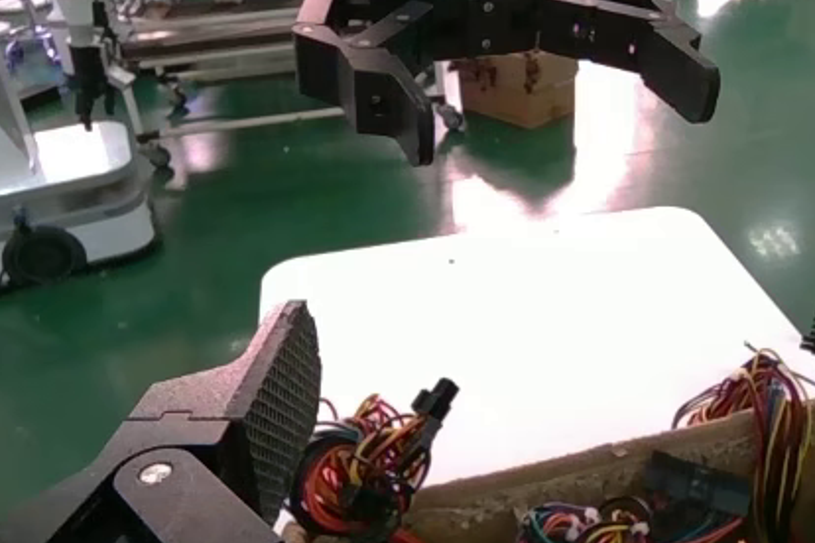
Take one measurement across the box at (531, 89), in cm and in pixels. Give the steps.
Physical size ≈ 45.6 cm
Edges: (461, 89), (573, 89)
Size in pixels = 573 - 461 = 112 px
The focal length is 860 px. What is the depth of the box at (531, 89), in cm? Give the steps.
Depth = focal length * physical size / size in pixels = 860 * 45.6 / 112 = 350.1 cm
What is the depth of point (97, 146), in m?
2.476
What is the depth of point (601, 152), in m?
3.091
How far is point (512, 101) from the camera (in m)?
3.250
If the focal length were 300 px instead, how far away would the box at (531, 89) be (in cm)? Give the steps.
Depth = focal length * physical size / size in pixels = 300 * 45.6 / 112 = 122.1 cm
